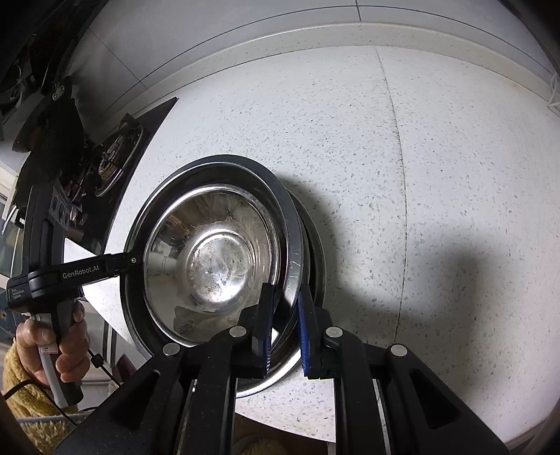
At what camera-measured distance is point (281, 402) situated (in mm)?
131

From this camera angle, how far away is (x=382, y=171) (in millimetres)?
169

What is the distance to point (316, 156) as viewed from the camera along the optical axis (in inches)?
7.72

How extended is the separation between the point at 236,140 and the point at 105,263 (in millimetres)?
202

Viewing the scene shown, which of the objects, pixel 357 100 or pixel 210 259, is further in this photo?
pixel 357 100

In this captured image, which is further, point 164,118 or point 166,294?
point 164,118

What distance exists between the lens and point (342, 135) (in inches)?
7.70

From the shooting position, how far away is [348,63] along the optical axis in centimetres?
24.1

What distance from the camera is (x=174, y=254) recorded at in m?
0.182

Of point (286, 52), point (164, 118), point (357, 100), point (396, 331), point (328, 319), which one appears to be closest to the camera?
point (328, 319)

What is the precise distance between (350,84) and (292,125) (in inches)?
4.23

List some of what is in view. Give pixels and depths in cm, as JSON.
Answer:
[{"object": "black gas hob", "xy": [105, 157], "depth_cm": 38.4}, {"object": "top bowl", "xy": [213, 259], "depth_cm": 17.7}]

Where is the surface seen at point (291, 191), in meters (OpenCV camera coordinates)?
(0.009, -0.041, 0.192)

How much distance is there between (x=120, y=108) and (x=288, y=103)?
70.2 centimetres

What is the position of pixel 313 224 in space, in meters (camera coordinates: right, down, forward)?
(0.025, -0.010, 0.169)

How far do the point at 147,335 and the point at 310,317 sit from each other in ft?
0.504

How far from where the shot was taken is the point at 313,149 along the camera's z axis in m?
0.201

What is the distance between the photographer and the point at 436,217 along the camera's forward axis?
0.140m
